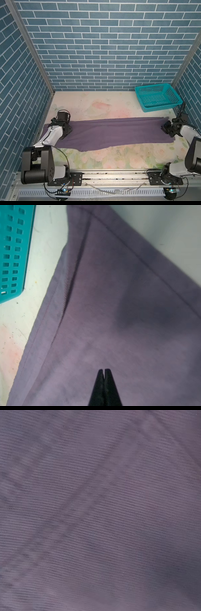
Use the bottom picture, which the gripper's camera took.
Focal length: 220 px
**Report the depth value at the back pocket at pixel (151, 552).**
~126 millimetres

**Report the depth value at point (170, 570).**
~124 millimetres

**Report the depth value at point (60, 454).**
~133 millimetres

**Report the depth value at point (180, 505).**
~123 millimetres

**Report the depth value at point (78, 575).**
~133 millimetres

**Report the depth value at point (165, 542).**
~125 millimetres

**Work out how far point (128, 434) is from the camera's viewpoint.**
~127 millimetres

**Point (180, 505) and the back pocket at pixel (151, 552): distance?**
~32 millimetres

